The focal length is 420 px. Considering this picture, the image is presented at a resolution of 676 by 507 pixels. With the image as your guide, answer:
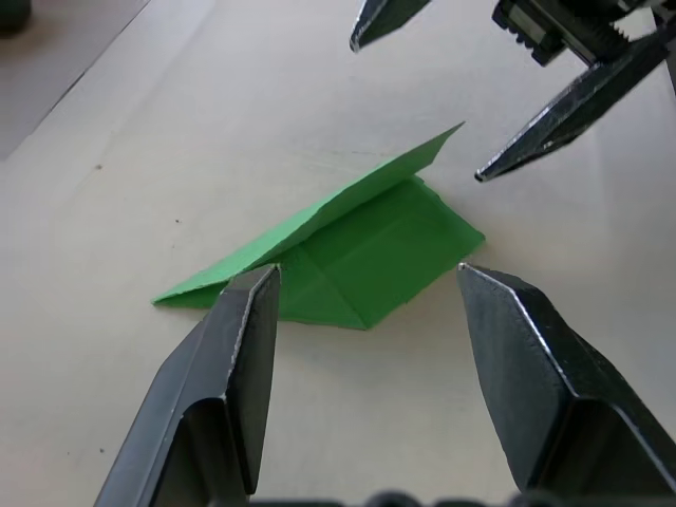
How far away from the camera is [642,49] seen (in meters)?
0.144

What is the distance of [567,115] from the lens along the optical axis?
144 millimetres

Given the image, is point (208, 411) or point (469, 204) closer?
point (208, 411)

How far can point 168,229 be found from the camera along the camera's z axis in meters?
0.232

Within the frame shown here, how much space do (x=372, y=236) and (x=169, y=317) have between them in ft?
0.355

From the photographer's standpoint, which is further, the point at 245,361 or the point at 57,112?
the point at 57,112

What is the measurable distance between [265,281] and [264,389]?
0.82 inches

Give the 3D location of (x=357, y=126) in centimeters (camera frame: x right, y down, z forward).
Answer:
(1.2, -8.1, 26.9)

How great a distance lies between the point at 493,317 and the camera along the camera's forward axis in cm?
8.3

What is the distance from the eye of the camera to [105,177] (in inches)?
10.10

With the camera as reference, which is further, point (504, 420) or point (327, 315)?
point (327, 315)

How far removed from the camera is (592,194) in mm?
229

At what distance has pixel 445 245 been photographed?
213 millimetres

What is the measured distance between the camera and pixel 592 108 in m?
0.144

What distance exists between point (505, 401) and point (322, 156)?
20.4 cm

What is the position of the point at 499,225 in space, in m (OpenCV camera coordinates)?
(0.085, -0.014, 0.219)

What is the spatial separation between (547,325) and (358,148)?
0.206 meters

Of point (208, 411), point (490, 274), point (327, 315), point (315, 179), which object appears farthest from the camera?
point (315, 179)

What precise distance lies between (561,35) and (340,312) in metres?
0.144

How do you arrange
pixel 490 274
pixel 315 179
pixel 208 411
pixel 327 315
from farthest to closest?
pixel 315 179 > pixel 327 315 > pixel 490 274 > pixel 208 411

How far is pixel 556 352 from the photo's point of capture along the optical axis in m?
0.064

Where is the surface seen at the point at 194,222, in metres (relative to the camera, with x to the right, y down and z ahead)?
(-0.081, -0.017, 0.234)
